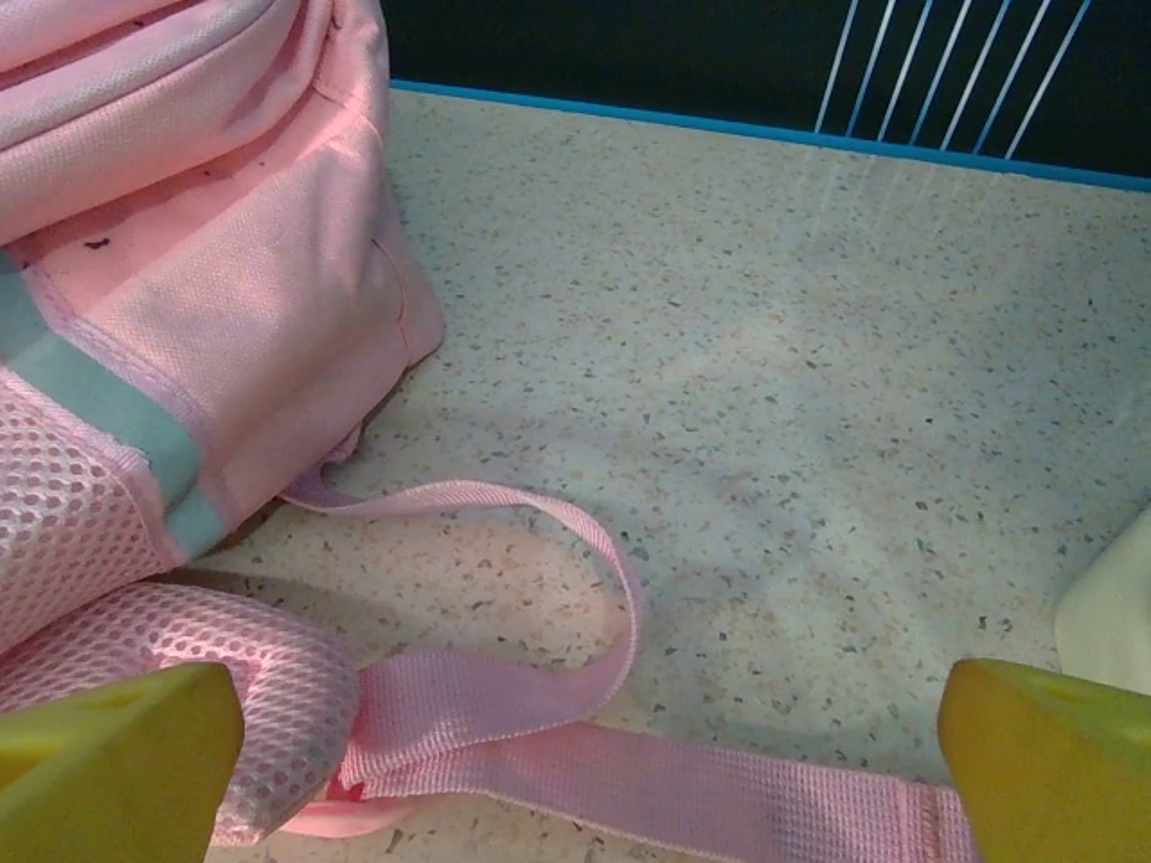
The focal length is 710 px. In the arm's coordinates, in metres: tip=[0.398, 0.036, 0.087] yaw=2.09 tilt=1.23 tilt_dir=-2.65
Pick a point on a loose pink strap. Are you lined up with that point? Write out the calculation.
Loose pink strap: at (594, 720)
Going straight down, the gripper lands at: (562, 853)
Error right in the picture ≈ 0.007 m
Error up in the picture ≈ 0.028 m
Picture right, in the arm's axes = (cos(yaw), sin(yaw)) = (cos(2.09), sin(2.09)) = (-0.496, 0.868)
Picture up, in the arm's axes = (-sin(yaw), cos(yaw)) = (-0.868, -0.496)
Move = error right × picture right + error up × picture up = 0.007 × (-0.496, 0.868) + 0.028 × (-0.868, -0.496) = (-0.028, -0.008) m
Target = tip + move = (0.398, 0.036) + (-0.028, -0.008) = (0.370, 0.028) m
Distance to move = √((-0.028)² + (-0.008)²) = 0.029 m
Lined up (within 0.02 m)? 0.029 ≥ 0.02, so no
